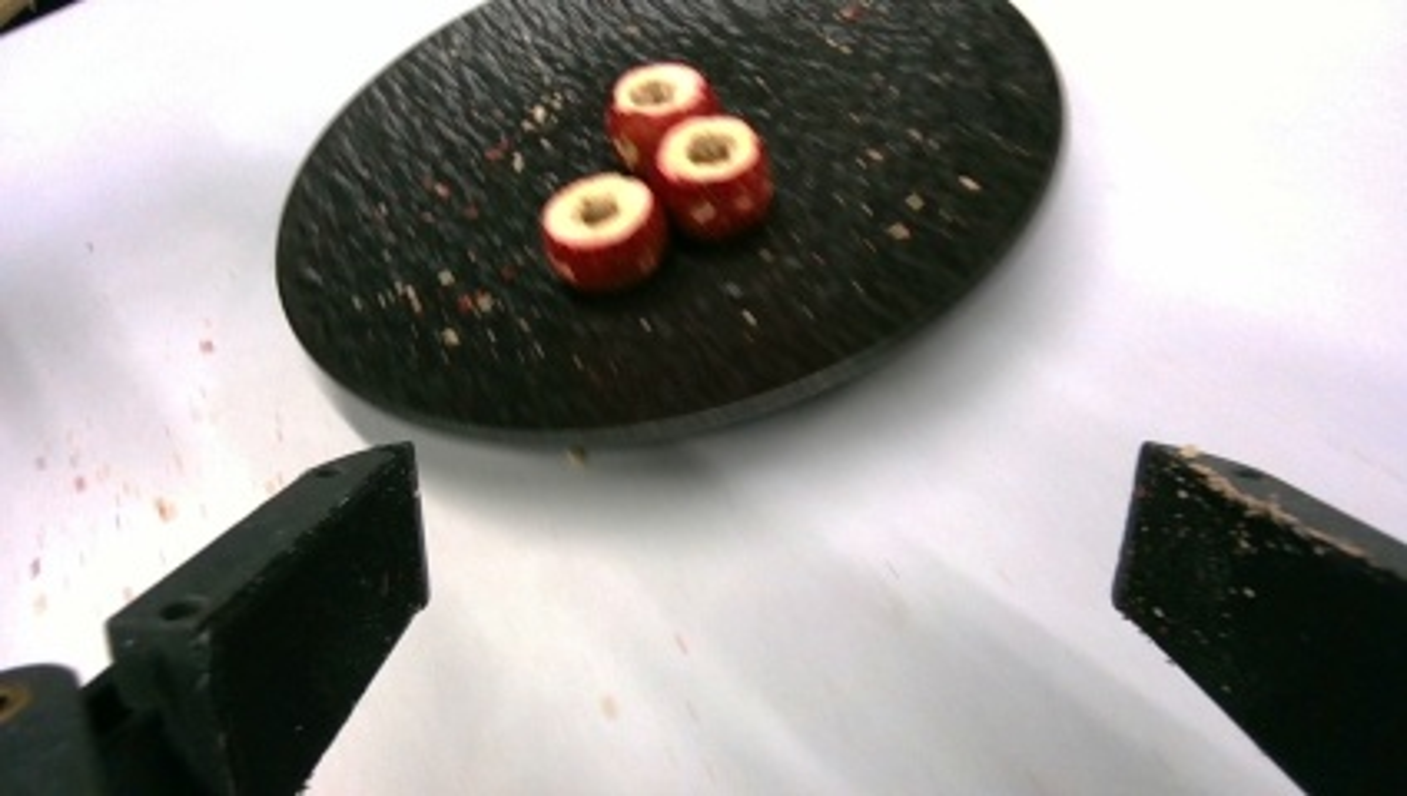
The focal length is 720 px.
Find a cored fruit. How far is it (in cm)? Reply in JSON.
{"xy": [602, 217], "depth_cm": 17.5}
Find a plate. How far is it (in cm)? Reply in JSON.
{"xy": [897, 91], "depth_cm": 19.5}
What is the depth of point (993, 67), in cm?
18.4
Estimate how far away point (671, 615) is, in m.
0.139
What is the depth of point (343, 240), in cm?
19.6
